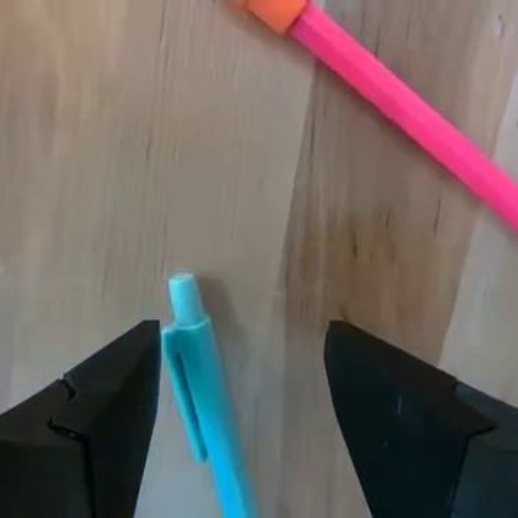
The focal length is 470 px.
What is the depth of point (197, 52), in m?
0.10
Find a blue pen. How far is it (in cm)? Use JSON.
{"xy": [187, 337], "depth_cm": 11.2}
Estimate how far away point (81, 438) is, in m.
0.06
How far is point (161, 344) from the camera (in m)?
0.11
